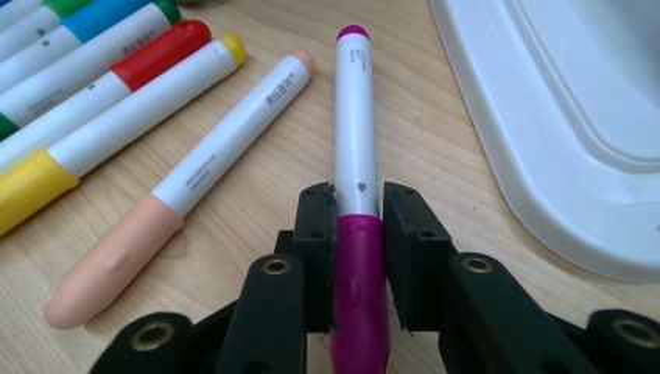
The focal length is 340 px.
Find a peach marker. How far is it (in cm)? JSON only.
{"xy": [187, 178], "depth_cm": 12.3}
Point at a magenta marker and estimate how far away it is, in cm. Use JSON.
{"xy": [355, 133], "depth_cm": 11.3}
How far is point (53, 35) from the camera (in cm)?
15.3
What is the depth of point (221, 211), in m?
0.13
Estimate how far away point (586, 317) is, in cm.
11.2
